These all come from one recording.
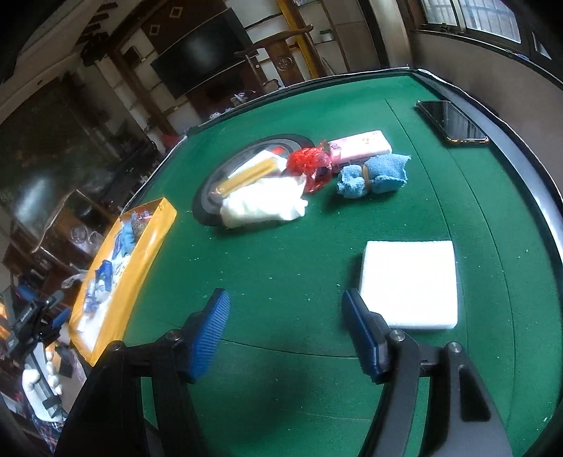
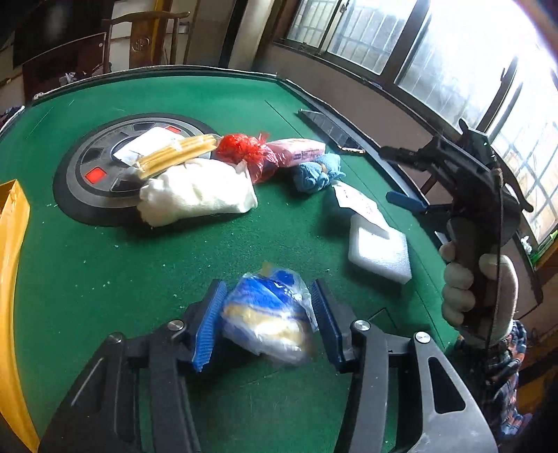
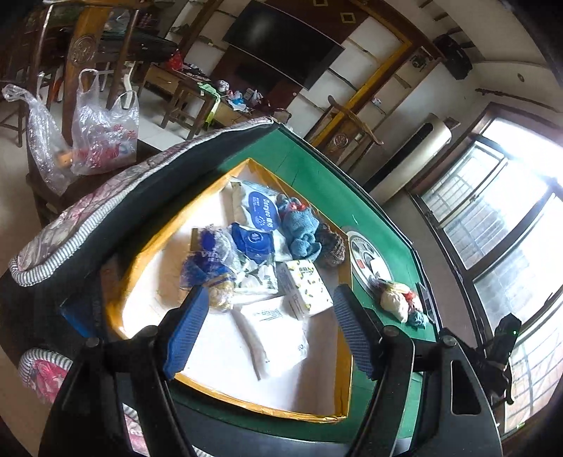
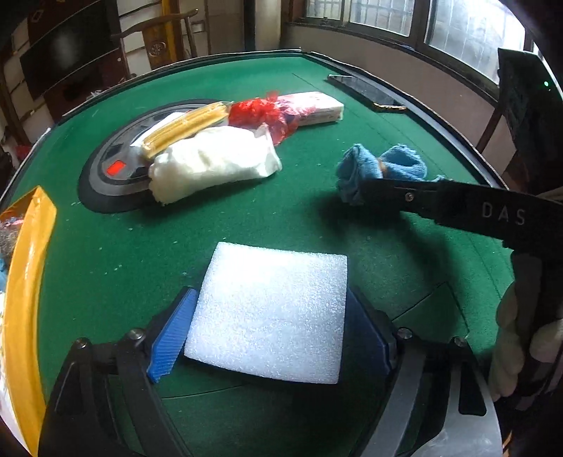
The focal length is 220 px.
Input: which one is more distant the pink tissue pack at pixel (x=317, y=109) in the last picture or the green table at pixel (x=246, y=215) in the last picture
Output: The pink tissue pack
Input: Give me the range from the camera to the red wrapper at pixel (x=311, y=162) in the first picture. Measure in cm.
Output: 24 cm
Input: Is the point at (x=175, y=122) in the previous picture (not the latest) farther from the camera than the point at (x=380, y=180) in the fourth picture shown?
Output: Yes
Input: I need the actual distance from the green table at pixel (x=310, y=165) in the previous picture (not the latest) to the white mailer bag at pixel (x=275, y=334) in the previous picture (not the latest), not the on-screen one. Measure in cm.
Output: 57 cm
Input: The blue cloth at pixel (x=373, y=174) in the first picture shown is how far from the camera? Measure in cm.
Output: 20 cm
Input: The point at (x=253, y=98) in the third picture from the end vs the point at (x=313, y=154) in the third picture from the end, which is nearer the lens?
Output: The point at (x=313, y=154) in the third picture from the end
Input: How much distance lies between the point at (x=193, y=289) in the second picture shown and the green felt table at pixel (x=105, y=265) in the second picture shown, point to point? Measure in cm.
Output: 8 cm
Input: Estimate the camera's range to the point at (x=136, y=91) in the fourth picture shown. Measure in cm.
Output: 37 cm
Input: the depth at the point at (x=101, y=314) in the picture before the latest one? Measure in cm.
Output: 13 cm
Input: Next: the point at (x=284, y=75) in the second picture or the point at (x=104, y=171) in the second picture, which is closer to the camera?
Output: The point at (x=104, y=171) in the second picture
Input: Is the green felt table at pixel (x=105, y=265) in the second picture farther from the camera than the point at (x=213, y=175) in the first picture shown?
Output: No
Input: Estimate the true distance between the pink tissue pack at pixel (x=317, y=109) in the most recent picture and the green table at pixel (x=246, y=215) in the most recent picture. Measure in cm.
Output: 15 cm
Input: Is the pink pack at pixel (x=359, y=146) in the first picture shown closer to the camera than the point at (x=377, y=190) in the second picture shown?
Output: Yes
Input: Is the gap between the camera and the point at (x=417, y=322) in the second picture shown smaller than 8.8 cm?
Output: No
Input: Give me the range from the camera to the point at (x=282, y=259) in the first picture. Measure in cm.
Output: 21 cm
